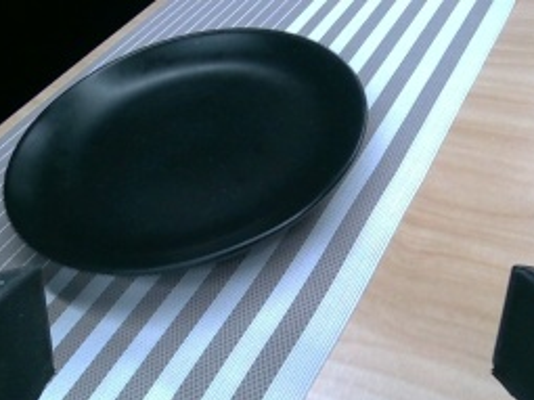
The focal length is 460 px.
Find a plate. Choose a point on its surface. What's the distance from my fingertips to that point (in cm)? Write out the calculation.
Where the fingertips would meet: at (268, 285), depth ≈ 11.2 cm
Plate: at (193, 145), depth ≈ 28.3 cm
Forward = object depth - fingertip depth = 28.3 - 11.2 = 17.1 cm
Right of the fingertips ≈ -3.3 cm
Down from the fingertips ≈ -7.5 cm
Total distance = √(forward² + right² + down²) = √(17.1² + (-3.3)² + (-7.5)²) = 19.0 cm
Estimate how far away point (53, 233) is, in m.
0.243
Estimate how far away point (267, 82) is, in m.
0.298
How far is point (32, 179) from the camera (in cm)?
27.4
